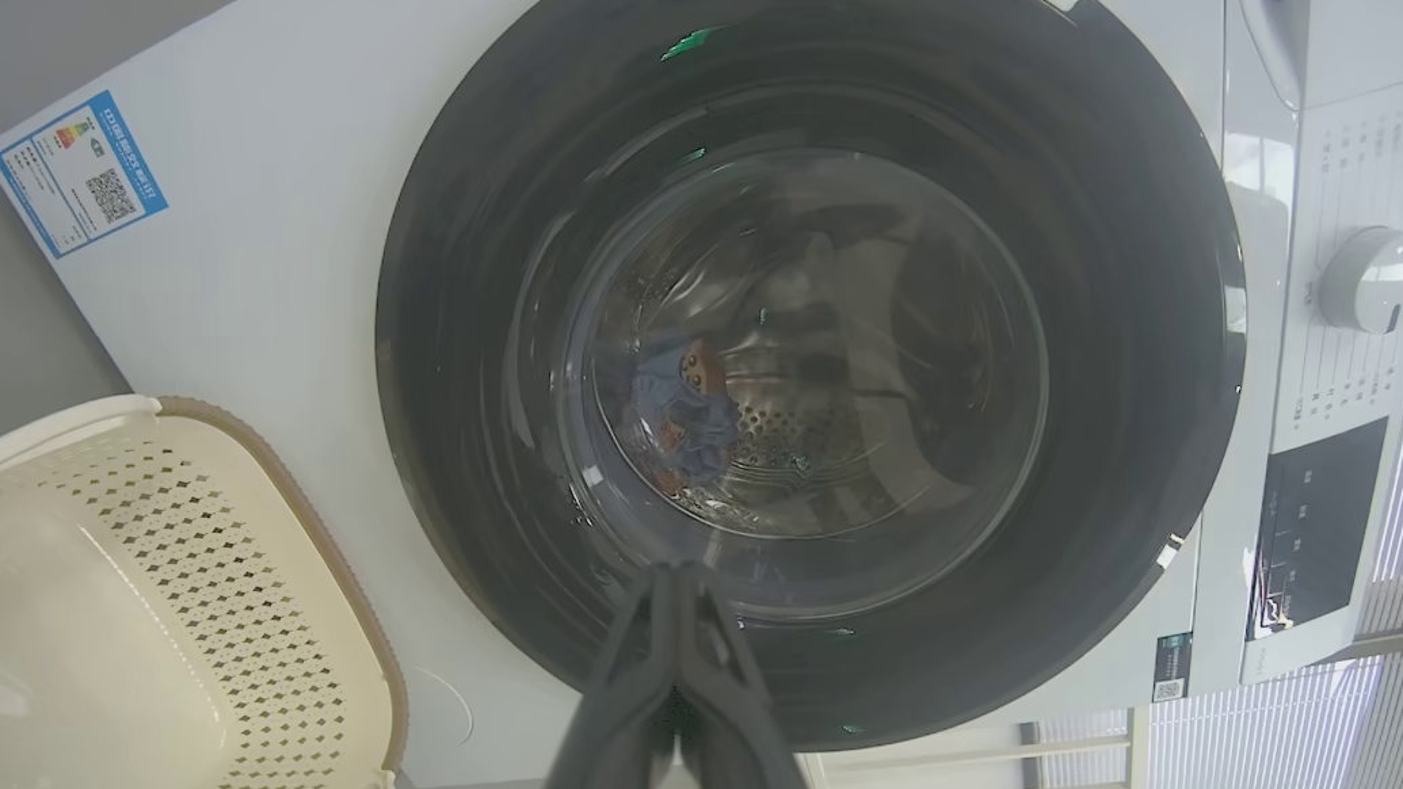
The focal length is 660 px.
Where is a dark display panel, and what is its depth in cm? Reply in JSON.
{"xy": [1314, 525], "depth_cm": 39.4}
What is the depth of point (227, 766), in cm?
44.8
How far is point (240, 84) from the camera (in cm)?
34.6
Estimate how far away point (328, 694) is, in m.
0.465
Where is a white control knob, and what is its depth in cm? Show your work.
Pixel: (1377, 279)
Edge pixels: (1363, 331), (1384, 226)
Apparent size = sqrt((1384 - 1363)^2 + (331 - 226)^2) = 107 px
Actual size: about 5.2 cm
Depth = focal length * actual size / apparent size = 660 * 5.2 / 107 = 32.1 cm
